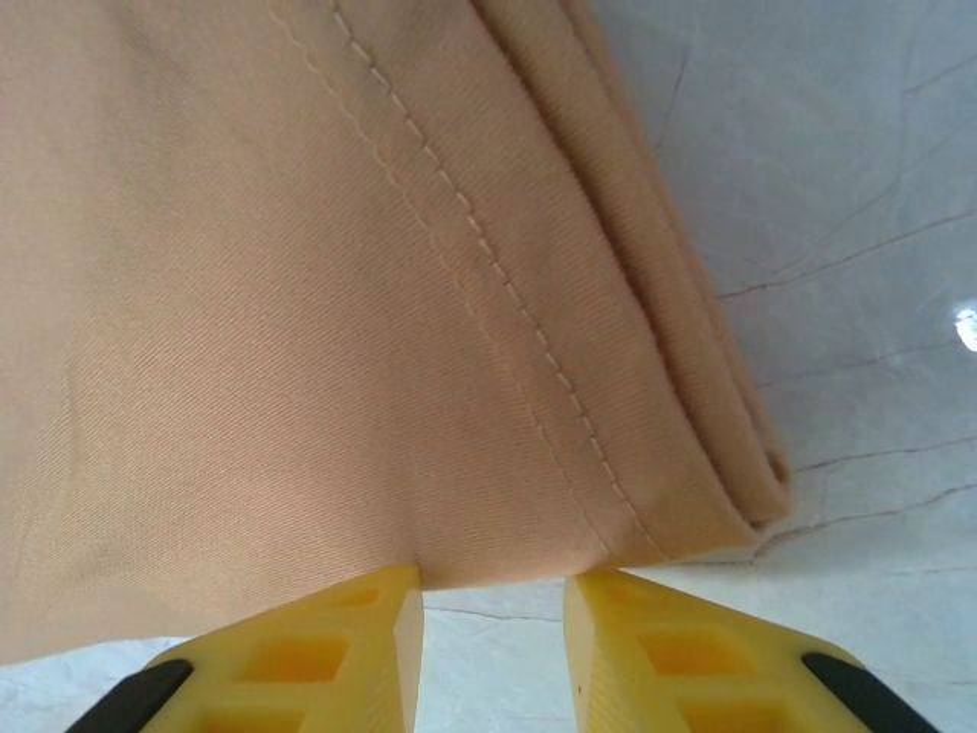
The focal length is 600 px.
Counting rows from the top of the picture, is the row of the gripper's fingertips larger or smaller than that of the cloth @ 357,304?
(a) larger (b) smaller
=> (a) larger
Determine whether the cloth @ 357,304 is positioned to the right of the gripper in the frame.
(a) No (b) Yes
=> (a) No
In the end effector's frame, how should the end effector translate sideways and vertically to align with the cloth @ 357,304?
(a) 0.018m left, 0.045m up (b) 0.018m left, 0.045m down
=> (a) 0.018m left, 0.045m up
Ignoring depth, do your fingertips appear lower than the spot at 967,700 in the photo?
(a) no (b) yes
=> (a) no
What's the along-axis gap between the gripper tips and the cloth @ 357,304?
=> 0.007m
